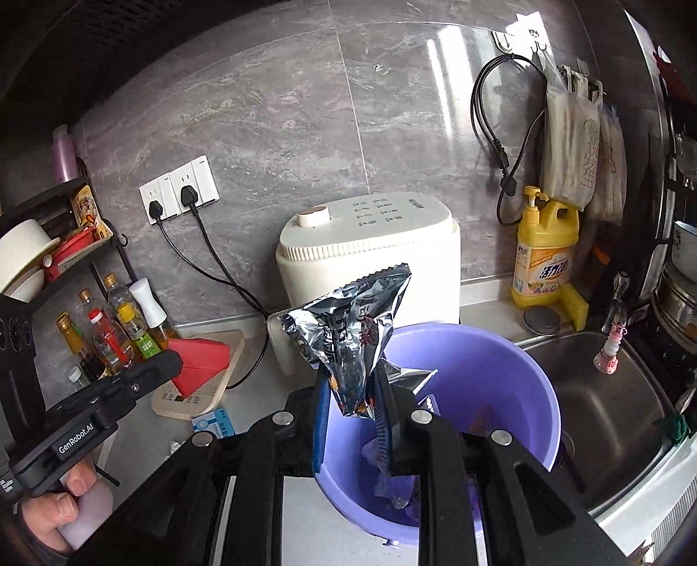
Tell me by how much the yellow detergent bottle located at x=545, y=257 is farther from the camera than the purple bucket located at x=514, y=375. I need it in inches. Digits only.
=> 7.5
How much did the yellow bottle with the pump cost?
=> I can't tell what it cost from the photo.
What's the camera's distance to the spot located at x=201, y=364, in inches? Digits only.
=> 5.9
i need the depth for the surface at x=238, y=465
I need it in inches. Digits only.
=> 2.4
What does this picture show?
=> A gripper holds a shiny silver packet over a purple bucket on a kitchen counter, with a white appliance behind it and a sink to the right.
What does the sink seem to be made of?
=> Stainless steel
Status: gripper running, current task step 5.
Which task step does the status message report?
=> The status message reports step 5.
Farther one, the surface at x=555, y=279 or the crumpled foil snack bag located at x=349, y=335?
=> surface at x=555, y=279
